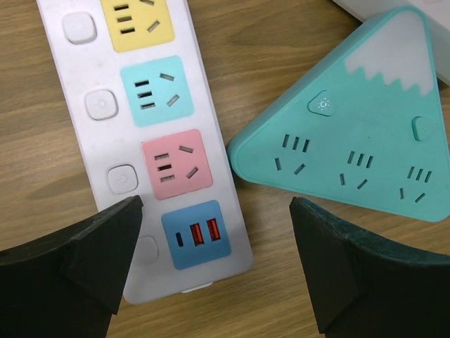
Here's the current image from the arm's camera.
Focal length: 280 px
**Question:** distance camera the white power strip seen at (127, 56)
**Answer:** approximately 14.8 centimeters

**Question:** Which way to the white power strip seen at (127, 56) from the tool tip, left or right?
**Answer:** left

